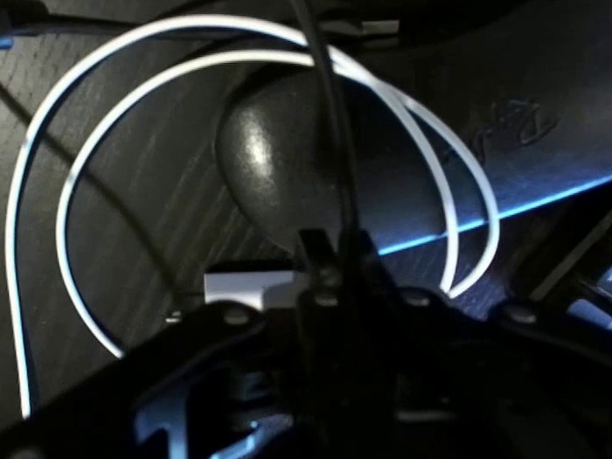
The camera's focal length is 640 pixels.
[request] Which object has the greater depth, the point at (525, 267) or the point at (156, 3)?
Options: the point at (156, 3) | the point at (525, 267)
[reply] the point at (525, 267)
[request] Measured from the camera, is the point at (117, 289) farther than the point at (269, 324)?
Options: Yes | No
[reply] Yes
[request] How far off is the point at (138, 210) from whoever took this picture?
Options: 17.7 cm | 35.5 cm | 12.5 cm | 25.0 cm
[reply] 25.0 cm
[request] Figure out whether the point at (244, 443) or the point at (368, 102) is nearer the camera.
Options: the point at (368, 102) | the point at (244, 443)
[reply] the point at (244, 443)
